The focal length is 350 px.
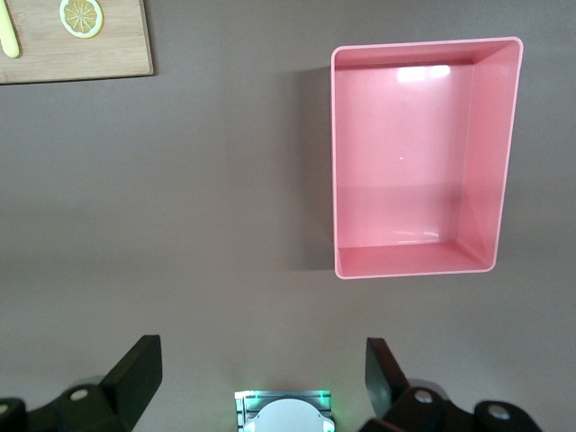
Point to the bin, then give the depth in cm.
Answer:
[424,153], 56.3 cm

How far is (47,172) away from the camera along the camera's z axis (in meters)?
0.57

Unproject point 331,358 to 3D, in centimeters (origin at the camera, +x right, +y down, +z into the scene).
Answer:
(8.1, 27.7, 68.2)

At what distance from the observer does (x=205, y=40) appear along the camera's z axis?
0.52m

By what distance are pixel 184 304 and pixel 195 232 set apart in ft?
0.48

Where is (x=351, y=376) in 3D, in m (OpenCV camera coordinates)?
(0.123, 0.319, 0.695)

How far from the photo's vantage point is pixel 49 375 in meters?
0.69

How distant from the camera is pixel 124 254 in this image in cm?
61.7

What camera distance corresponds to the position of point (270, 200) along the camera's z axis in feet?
1.93

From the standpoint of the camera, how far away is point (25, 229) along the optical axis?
60.4 centimetres

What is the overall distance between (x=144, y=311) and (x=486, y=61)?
2.311 feet

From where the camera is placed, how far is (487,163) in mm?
513

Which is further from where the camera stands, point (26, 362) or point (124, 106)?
point (26, 362)

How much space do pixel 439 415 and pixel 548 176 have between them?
2.070 ft

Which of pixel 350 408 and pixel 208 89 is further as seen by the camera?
pixel 350 408

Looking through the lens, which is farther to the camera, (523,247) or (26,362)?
(26,362)

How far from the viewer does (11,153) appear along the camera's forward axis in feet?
1.85

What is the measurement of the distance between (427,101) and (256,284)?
1.381ft
